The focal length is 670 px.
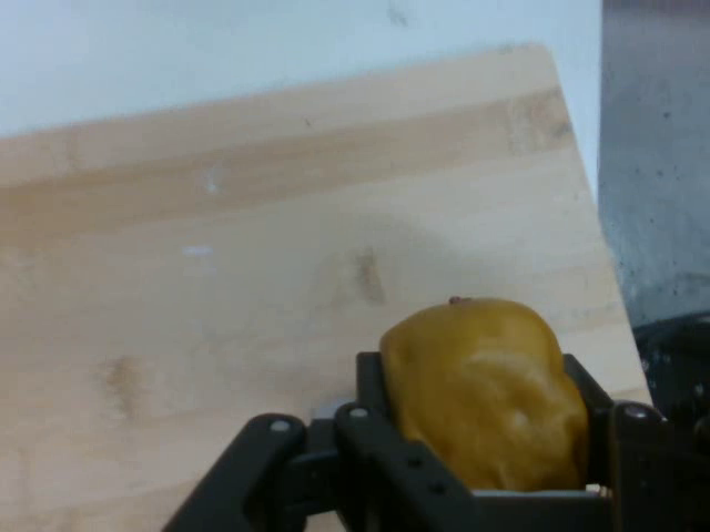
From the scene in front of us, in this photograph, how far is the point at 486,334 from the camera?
0.15m

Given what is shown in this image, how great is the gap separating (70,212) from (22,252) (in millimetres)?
22

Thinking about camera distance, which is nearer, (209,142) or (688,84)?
(209,142)

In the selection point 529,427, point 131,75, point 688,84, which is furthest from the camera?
point 688,84

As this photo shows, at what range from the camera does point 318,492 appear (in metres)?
0.13

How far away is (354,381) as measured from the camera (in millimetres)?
246

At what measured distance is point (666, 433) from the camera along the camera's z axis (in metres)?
0.13

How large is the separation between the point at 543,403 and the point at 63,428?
0.18 meters

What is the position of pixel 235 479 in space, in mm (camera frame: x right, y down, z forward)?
(-20, 36, 112)

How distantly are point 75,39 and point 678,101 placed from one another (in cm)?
81.2

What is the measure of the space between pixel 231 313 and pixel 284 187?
0.05 meters

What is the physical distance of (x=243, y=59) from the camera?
0.885 ft

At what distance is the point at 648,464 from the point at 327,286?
0.15 m

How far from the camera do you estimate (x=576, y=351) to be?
25.2cm

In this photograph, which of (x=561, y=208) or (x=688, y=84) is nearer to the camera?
(x=561, y=208)

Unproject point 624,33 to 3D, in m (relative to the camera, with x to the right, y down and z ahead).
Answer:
(0.352, -0.304, 0.889)

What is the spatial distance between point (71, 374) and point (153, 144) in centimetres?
9.0

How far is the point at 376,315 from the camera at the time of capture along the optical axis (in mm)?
251

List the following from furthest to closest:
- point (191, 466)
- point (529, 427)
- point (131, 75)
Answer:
point (131, 75) > point (191, 466) > point (529, 427)

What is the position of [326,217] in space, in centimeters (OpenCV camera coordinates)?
(-1.1, -1.8, 25.6)

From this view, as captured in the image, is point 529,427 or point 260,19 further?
point 260,19

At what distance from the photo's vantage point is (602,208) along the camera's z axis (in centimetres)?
84.3

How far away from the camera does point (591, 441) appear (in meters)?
0.14
